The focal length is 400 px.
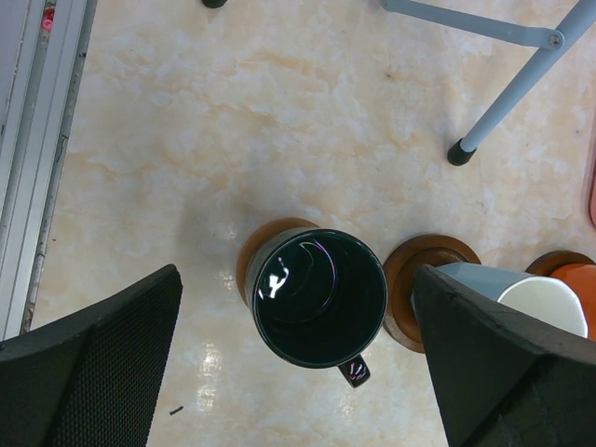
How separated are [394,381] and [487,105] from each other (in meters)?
0.273

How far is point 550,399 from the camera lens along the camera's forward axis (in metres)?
0.069

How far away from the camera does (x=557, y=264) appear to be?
0.397m

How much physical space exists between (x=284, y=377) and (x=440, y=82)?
0.298 meters

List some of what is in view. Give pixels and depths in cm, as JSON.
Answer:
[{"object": "green cup", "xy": [318, 298], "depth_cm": 33.3}]

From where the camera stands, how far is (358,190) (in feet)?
1.155

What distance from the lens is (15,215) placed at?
1.045 ft

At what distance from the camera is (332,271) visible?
33.2cm

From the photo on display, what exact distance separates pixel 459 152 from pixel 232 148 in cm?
19.7

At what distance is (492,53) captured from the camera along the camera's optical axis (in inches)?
14.88

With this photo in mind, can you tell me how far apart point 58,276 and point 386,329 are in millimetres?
273

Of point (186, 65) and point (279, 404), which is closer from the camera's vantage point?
point (186, 65)

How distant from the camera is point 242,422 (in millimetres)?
338

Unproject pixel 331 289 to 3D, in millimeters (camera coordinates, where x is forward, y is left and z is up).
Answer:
(332, -28, -54)

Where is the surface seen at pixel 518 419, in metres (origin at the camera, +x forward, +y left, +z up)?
(0.079, -0.044, -0.039)

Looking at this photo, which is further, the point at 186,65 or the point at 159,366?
the point at 186,65

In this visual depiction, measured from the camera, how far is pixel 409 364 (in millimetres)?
374

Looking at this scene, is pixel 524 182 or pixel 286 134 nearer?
pixel 286 134
